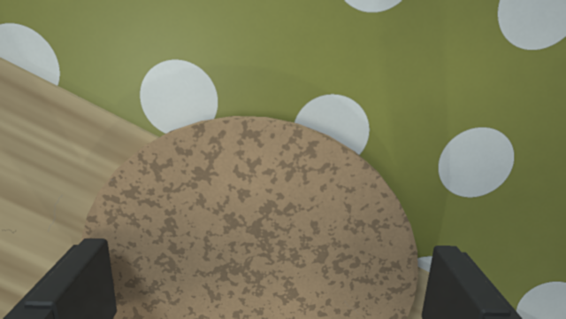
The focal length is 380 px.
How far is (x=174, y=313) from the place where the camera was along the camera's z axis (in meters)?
0.116

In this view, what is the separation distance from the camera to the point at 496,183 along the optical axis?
0.349ft

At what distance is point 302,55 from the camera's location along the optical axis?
0.095 metres

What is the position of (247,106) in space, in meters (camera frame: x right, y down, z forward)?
(-0.010, -0.014, 0.100)

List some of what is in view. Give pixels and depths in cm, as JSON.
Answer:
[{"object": "coaster", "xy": [254, 228], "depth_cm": 10.6}]

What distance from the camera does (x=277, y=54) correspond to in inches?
3.76

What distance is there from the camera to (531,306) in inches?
4.74

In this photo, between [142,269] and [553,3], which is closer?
[553,3]

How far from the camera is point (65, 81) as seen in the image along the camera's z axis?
0.323 feet

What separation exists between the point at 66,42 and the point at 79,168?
3.4 centimetres

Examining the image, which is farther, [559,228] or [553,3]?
[559,228]

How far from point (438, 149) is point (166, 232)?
3.12 inches

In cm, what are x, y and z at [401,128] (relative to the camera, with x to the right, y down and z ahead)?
(3.2, -0.8, 10.1)

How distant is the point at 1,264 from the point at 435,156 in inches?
5.27

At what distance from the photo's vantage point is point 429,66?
0.096 metres

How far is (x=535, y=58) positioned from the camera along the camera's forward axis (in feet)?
0.311
